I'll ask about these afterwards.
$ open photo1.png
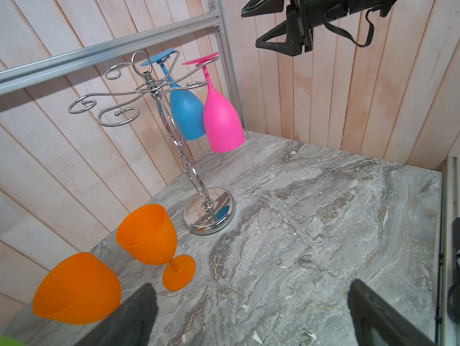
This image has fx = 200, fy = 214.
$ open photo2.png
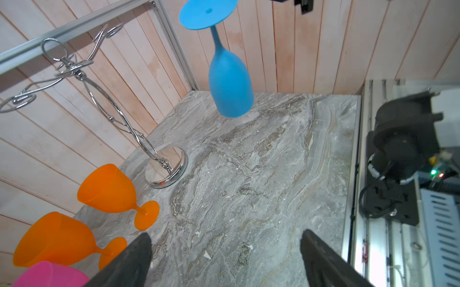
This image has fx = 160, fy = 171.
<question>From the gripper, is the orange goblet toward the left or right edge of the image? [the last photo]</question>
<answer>left</answer>
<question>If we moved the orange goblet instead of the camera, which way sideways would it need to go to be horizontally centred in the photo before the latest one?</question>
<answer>right</answer>
